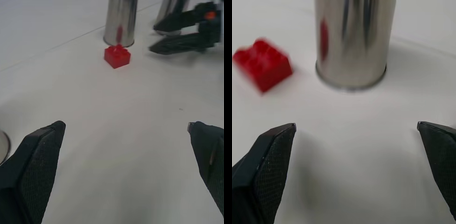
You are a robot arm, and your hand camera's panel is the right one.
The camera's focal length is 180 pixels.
* **the small red block @ (262, 64) - width:** 1.5 inches
* **the small red block @ (262, 64) range from camera:** 5.7 inches
